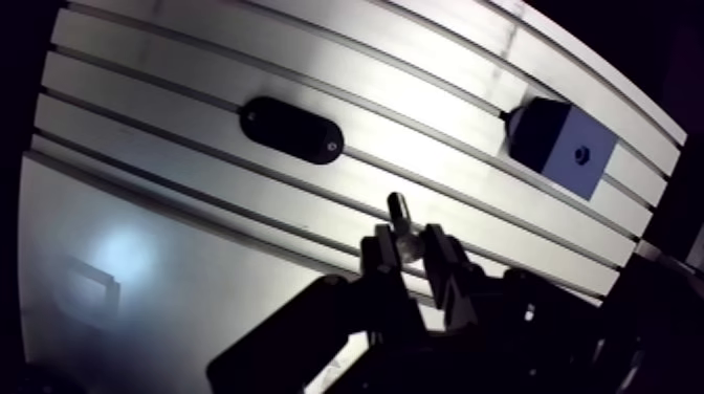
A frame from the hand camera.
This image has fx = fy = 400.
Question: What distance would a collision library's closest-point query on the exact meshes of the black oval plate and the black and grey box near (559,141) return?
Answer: 17.2cm

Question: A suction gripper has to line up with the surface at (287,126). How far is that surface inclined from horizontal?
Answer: 30°

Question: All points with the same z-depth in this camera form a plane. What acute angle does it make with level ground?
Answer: 18°

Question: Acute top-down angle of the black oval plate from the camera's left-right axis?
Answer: 24°

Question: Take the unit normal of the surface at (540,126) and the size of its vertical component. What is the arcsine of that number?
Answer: 6°

